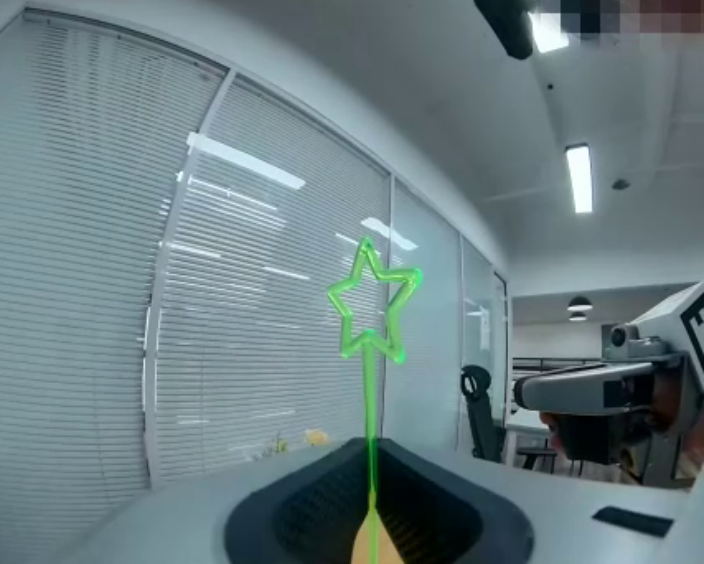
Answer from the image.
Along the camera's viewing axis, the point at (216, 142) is 2.9 ft out.
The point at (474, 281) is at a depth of 8.1 ft.
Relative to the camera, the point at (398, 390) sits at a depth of 4.5 ft.
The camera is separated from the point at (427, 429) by 5.0 ft.
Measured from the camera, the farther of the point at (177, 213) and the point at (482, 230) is the point at (482, 230).
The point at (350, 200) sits 4.4 ft from the camera.
